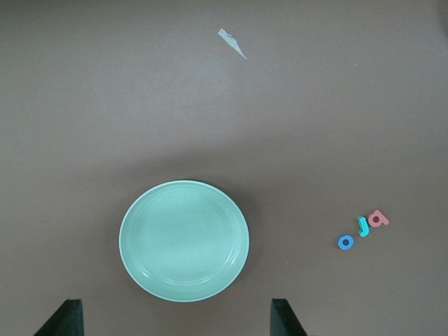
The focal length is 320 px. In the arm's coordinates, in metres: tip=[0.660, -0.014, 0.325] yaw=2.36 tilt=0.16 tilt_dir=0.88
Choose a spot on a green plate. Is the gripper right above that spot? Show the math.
Green plate: at (185, 241)
Where the gripper would land: (187, 173)
Offset right in the image: about -0.007 m
Offset up in the image: about -0.107 m
Image right, in the arm's axes = (cos(yaw), sin(yaw)) = (cos(2.36), sin(2.36)) = (-0.710, 0.704)
Image up, in the arm's axes = (-sin(yaw), cos(yaw)) = (-0.704, -0.710)
Move = offset right * image right + offset up * image up = -0.007 * (-0.710, 0.704) + (-0.107) * (-0.704, -0.710) = (0.080, 0.071) m
New position = tip + move = (0.660, -0.014) + (0.080, 0.071) = (0.740, 0.057) m
Length of the move = sqrt(0.080^2 + 0.071^2) = 0.107 m
Lined up (within 0.02 m)? 0.107 >= 0.02, so no
